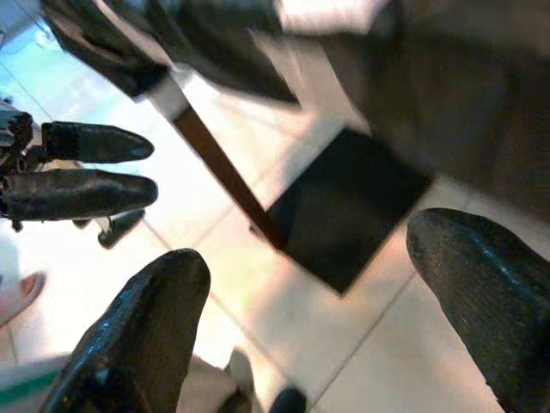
Input: How far is point (108, 65) from point (137, 188)?
A: 0.300m
B: 0.493m
C: 0.809m
Output: A: 0.300m
Input: How far is point (356, 301) from point (34, 179)?
A: 1.524m
B: 2.314m
C: 0.660m
D: 1.003m
Output: C: 0.660m
Input: How far is point (342, 374) from point (54, 317)?
A: 0.543m
B: 0.797m
Output: B: 0.797m
Input: How far is point (34, 179) from me, looking through this camera?
A: 0.170m
B: 0.355m
Output: A: 0.170m
Input: What's the range from the camera to point (108, 65)?
A: 0.410m
B: 0.668m
C: 0.252m
D: 1.088m
Output: A: 0.410m
Input: Point (342, 374) and point (54, 317): which of them is farther from the lens?
A: point (342, 374)
B: point (54, 317)
Output: B: point (54, 317)
Input: What is the depth value of point (137, 188)?
A: 0.360m
B: 0.184m
C: 0.702m
D: 0.095m
Output: B: 0.184m
Input: Could you check which is nearer to the camera, point (49, 283) or point (356, 301)?
A: point (49, 283)
B: point (356, 301)
Output: B: point (356, 301)
